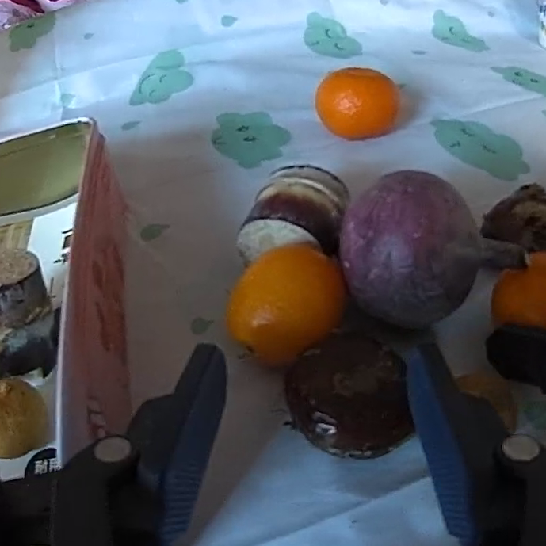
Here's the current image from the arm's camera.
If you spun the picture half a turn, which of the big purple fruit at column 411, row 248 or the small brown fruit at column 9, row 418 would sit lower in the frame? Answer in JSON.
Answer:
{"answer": "the big purple fruit"}
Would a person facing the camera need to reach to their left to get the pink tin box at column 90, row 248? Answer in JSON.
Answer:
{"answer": "no"}
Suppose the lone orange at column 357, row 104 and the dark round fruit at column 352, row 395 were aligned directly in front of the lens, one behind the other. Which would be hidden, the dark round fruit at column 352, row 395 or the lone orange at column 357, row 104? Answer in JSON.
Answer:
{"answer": "the lone orange"}
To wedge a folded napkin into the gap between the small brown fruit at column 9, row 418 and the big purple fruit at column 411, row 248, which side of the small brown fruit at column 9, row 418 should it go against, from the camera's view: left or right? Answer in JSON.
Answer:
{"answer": "right"}
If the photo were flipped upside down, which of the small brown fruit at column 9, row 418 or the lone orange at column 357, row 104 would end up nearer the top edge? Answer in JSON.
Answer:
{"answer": "the small brown fruit"}
